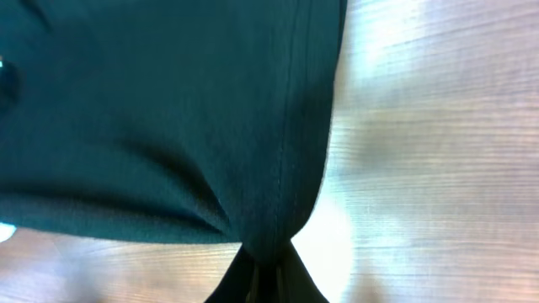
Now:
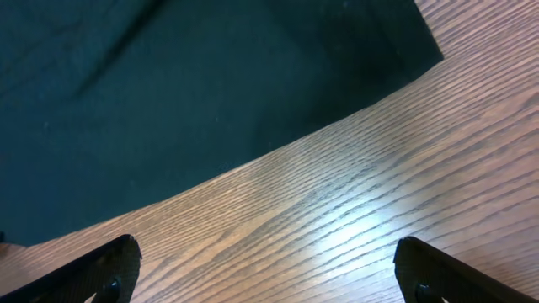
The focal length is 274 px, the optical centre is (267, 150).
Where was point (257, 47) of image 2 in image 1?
[306, 150]
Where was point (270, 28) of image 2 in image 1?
[317, 145]
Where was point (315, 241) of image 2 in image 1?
hidden
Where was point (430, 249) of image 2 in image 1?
on the gripper
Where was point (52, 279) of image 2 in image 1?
on the gripper
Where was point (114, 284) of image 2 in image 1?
on the gripper
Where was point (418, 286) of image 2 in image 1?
on the gripper
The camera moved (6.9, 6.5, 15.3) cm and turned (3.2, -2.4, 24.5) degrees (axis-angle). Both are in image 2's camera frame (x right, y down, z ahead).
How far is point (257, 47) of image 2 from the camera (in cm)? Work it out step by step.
In image 1: (306, 150)
Lens distortion: small
Corrected for the turn = (306, 150) rotated by (-3.2, 2.4, -24.5) degrees = (317, 146)
Disparity in y = 146 - 47 = 99 px
Pixels from centre = 146 - 150 = -4 px
Depth = (focal length * move down - pixels from centre * move ahead) / disparity = (274 * 6.5 - (-4) * 15.3) / 99 = (1781 - (-61.2)) / 99 = 1842.2 / 99 = 18.6 cm
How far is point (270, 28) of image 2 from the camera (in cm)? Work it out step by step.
In image 1: (317, 145)
Lens distortion: small
Corrected for the turn = (317, 145) rotated by (-3.2, 2.4, -24.5) degrees = (325, 137)
Disparity in y = 137 - 28 = 109 px
Pixels from centre = 137 - 150 = -13 px
Depth = (focal length * move down - pixels from centre * move ahead) / disparity = (274 * 6.5 - (-13) * 15.3) / 109 = (1781 - (-198.9)) / 109 = 1979.9 / 109 = 18.2 cm
